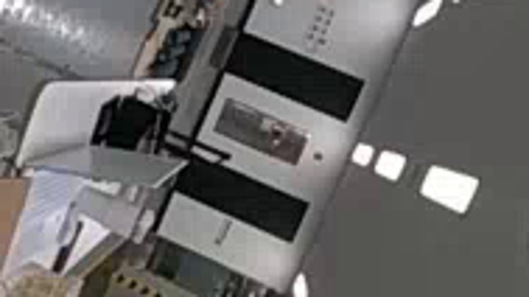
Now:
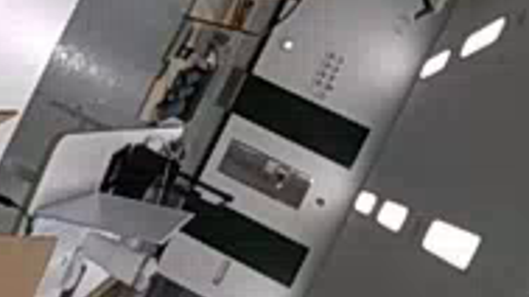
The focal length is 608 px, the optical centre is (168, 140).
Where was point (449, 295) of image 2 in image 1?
[448, 239]
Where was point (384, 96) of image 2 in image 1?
[378, 47]
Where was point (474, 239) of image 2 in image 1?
[473, 183]
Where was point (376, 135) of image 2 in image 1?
[371, 87]
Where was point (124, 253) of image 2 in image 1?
[120, 207]
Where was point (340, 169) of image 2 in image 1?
[336, 123]
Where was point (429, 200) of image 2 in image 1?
[424, 145]
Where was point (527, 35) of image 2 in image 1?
out of view
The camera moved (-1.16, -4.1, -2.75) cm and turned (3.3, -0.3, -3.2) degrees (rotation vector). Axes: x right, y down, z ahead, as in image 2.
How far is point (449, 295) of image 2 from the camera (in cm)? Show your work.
Match in image 1: (448, 239)
Lens distortion: small
With the camera's turn undone = (448, 239) rotated by (-3.3, 0.3, 3.2) degrees = (448, 291)
Shift in y = 291 − 295 = -4 px, too small to triangulate
Depth ≈ 457.4 cm
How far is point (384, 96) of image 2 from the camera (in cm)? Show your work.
Match in image 1: (378, 47)
Lens distortion: small
With the camera's turn undone = (378, 47) rotated by (-3.3, 0.3, 3.2) degrees = (384, 94)
Shift in y = 94 − 96 = -2 px, too small to triangulate
Depth ≈ 963.2 cm
